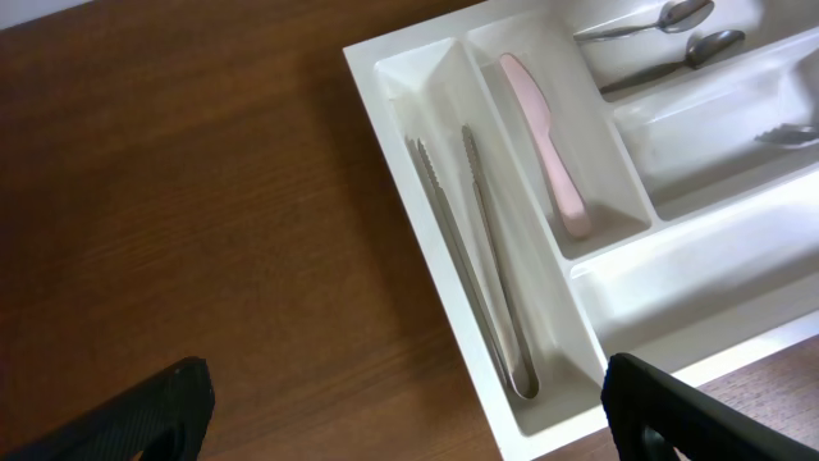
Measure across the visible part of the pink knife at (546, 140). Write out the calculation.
True span ≈ 17.3 cm
Endpoints: (512, 55), (584, 236)
Span in pixels = sqrt((584 - 512)^2 + (236 - 55)^2) = 195 px
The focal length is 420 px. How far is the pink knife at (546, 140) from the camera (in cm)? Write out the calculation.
Depth = focal length * true span / span in pixels = 420 * 17.3 / 195 = 37.3 cm
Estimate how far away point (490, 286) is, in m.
0.35
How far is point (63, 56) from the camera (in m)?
0.37
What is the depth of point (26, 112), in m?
0.36
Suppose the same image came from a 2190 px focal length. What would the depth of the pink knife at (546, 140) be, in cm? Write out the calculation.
Depth = focal length * true span / span in pixels = 2190 * 17.3 / 195 = 194.3 cm
